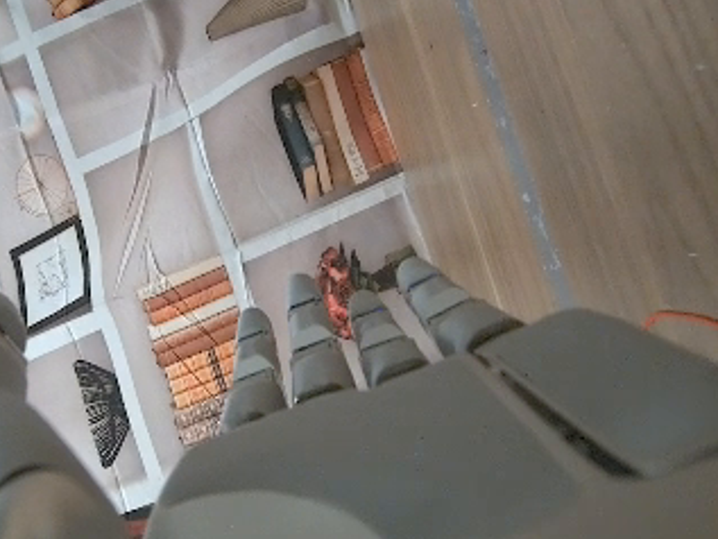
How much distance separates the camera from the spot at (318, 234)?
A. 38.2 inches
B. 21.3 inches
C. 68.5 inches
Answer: B
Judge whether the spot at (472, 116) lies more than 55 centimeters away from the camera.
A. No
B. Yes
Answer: A
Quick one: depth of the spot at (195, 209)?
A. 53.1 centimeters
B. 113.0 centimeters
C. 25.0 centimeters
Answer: A
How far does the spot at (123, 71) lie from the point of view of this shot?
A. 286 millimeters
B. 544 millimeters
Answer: B
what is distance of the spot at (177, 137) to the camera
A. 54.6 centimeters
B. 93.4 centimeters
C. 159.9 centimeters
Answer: A
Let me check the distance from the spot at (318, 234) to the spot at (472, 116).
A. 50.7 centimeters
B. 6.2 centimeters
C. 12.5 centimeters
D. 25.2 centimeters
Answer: D
